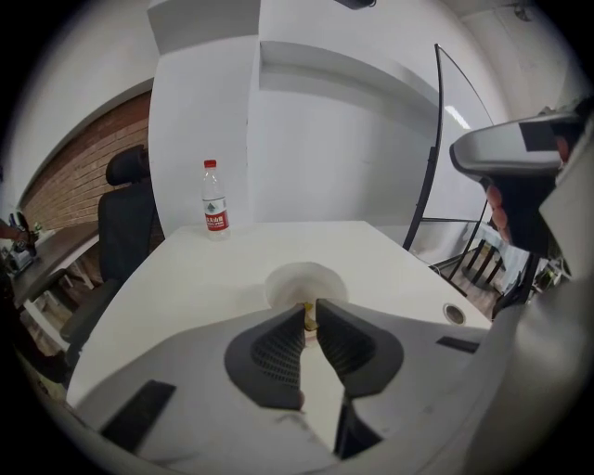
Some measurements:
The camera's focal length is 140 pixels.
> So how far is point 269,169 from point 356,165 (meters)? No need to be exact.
0.41m
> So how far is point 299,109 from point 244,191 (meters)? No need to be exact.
0.41m
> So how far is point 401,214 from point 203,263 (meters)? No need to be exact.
1.06m
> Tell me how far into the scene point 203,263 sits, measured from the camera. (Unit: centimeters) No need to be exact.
27cm
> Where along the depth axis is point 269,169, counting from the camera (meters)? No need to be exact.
0.52m
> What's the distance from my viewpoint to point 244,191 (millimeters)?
388mm
